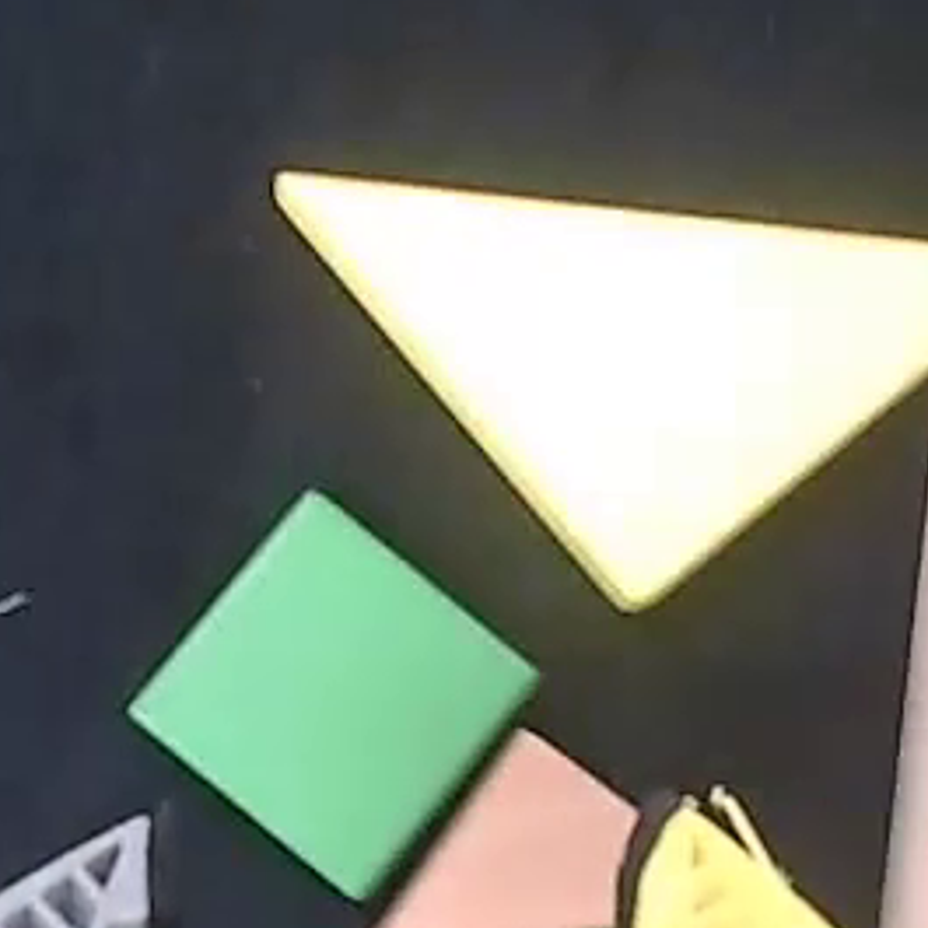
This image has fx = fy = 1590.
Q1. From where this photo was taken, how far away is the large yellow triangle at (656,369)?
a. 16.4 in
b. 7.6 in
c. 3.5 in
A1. b. 7.6 in

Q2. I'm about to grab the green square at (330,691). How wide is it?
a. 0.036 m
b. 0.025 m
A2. a. 0.036 m

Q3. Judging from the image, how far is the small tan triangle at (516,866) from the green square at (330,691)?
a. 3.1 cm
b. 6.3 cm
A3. a. 3.1 cm

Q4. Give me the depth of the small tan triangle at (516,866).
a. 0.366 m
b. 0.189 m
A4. b. 0.189 m

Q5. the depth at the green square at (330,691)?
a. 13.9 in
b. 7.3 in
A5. b. 7.3 in

